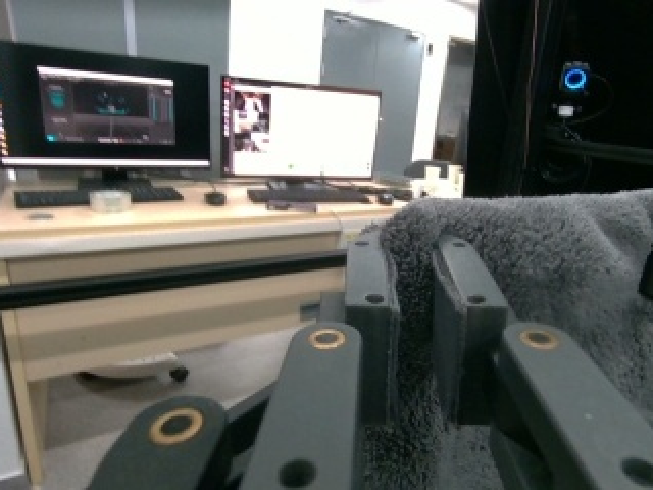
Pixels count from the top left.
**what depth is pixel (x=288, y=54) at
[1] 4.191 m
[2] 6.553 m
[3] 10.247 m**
[1] 4.191 m

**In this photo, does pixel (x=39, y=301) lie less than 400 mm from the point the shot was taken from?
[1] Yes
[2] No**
[2] No

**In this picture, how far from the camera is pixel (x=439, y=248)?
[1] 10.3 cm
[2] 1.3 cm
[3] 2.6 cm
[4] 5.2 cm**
[1] 10.3 cm

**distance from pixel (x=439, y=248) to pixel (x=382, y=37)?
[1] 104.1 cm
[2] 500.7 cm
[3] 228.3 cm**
[2] 500.7 cm

